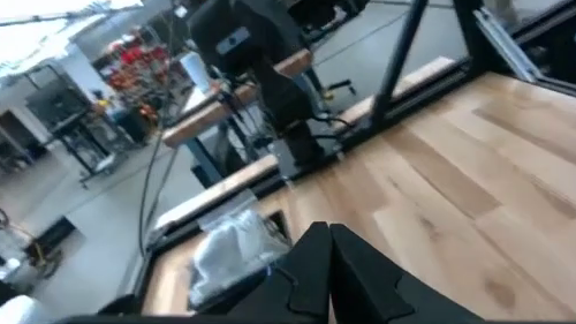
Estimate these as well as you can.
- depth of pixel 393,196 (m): 0.524
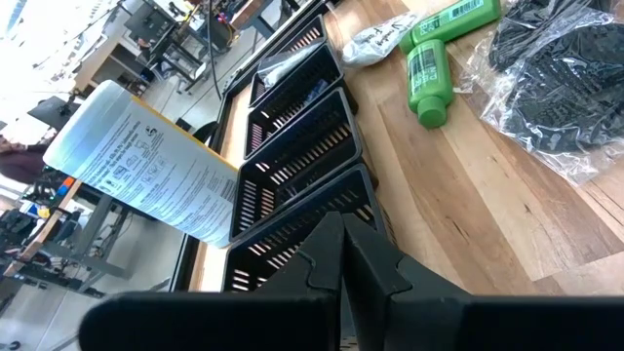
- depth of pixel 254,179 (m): 0.379
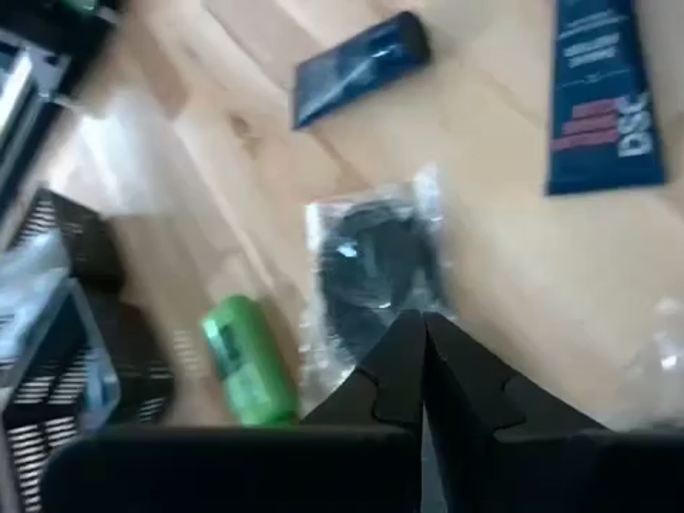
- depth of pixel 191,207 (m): 0.364
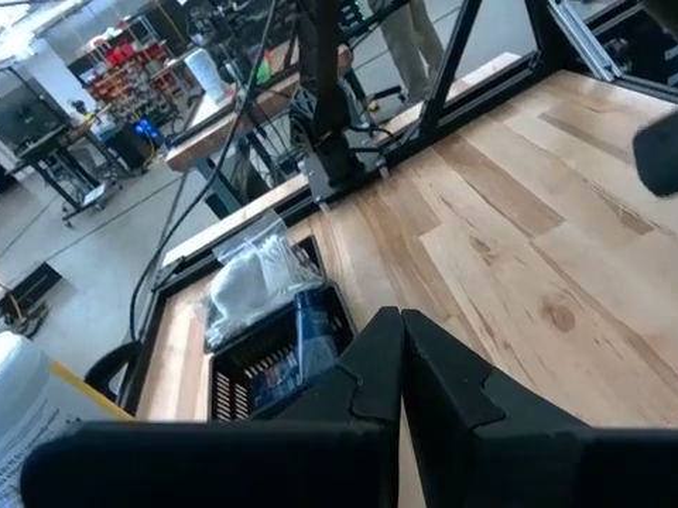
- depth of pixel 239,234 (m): 0.542
